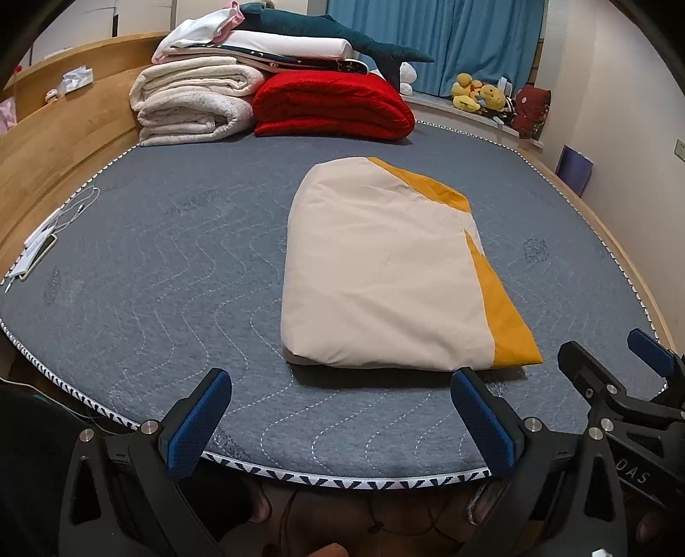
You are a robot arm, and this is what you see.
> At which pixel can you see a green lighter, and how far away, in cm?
not visible
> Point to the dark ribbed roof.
not in the image
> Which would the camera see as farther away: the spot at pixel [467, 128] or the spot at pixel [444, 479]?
the spot at pixel [467, 128]
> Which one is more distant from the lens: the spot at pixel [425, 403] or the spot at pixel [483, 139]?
the spot at pixel [483, 139]
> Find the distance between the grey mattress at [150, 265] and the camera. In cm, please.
26.6cm
